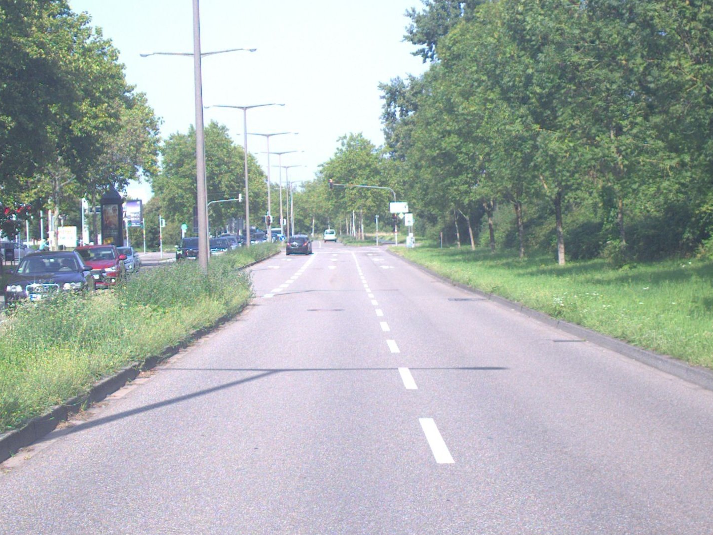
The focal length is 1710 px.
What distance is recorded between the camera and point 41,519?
9.45 m

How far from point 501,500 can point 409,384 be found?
8.16 meters

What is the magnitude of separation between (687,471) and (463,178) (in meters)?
68.2

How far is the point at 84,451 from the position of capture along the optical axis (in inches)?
492

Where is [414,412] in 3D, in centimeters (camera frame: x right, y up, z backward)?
(52, -129, -1530)

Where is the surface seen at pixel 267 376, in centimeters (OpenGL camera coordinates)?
(-102, -125, -1972)

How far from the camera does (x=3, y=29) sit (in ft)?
192

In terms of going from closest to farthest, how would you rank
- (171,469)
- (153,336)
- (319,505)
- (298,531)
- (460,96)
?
(298,531) < (319,505) < (171,469) < (153,336) < (460,96)

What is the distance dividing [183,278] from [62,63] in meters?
31.9

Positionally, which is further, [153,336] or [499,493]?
[153,336]

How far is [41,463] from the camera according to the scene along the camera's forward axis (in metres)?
11.8

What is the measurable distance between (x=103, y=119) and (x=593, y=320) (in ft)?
158

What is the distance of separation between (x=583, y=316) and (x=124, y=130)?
4792cm

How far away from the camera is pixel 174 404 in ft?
52.4

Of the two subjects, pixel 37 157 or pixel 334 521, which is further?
pixel 37 157

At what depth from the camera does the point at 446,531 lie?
9.10m

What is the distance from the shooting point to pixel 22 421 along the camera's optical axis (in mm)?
12379

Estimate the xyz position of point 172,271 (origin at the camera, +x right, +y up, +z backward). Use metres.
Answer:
(-3.24, -0.07, -30.06)

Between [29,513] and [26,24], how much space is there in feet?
167

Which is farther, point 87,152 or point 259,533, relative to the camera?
point 87,152

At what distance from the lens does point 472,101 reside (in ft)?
218

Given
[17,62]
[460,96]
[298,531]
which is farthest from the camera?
[460,96]

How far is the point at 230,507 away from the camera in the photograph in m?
9.87
